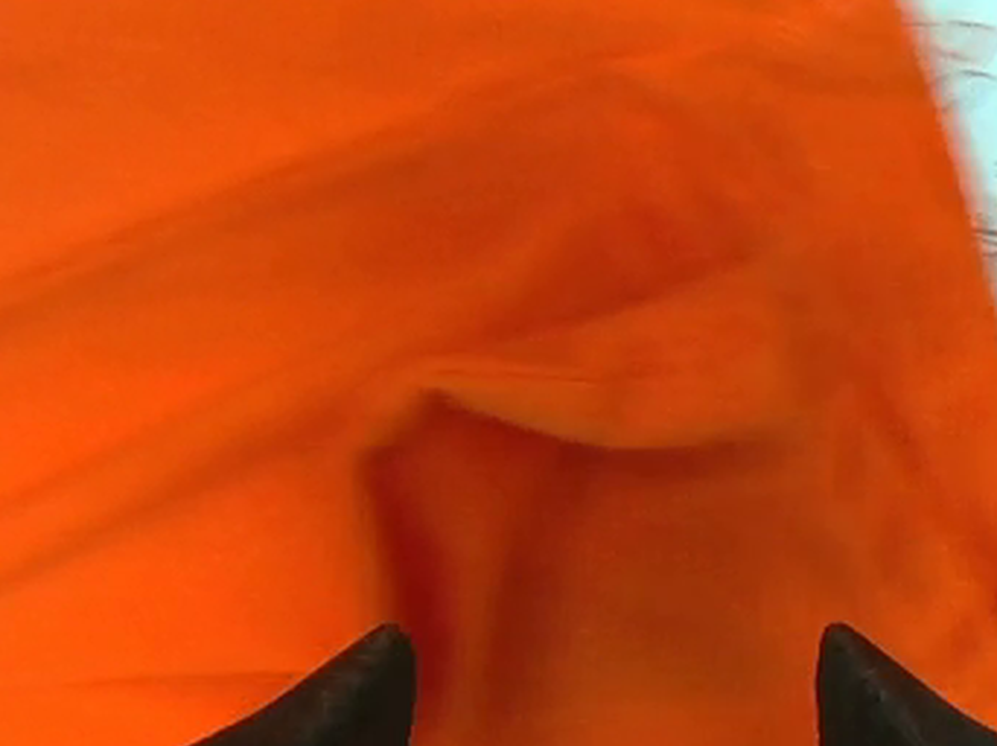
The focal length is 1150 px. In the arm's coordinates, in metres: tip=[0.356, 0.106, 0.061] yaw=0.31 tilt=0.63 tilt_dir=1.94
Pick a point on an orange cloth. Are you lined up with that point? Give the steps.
Orange cloth: at (403, 208)
Spot straight below the gripper: (626, 562)
Offset right in the picture ~ -0.033 m
Offset up in the picture ~ 0.057 m
Picture right, in the arm's axes = (cos(yaw), sin(yaw)) = (cos(0.31), sin(0.31)) = (0.952, 0.305)
Picture up, in the arm's axes = (-sin(yaw), cos(yaw)) = (-0.305, 0.952)
Move = offset right * picture right + offset up * picture up = -0.033 * (0.952, 0.305) + 0.057 * (-0.305, 0.952) = (-0.049, 0.044) m
Goal = tip + move = (0.356, 0.106) + (-0.049, 0.044) = (0.307, 0.150) m
Distance to move = sqrt((-0.049)**2 + 0.044**2) = 0.066 m
Lined up (within 0.02 m)? 0.066 >= 0.02, so no
